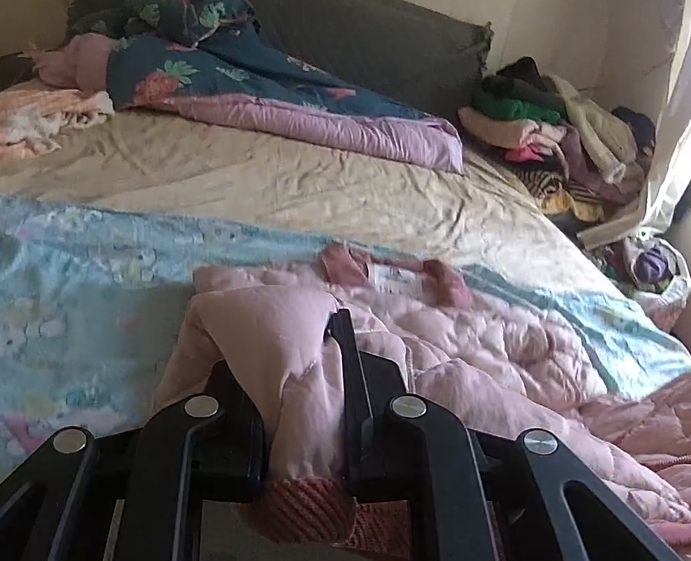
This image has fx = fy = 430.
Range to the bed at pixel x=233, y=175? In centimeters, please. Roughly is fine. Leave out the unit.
89
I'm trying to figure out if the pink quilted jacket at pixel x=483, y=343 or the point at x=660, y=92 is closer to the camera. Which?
pink quilted jacket at pixel x=483, y=343
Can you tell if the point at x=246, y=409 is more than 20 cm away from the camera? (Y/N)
N
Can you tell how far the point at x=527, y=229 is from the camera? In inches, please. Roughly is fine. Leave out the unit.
44
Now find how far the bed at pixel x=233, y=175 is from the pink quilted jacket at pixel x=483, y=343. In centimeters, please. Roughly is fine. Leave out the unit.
65
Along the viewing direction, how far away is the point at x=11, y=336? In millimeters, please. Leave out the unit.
353
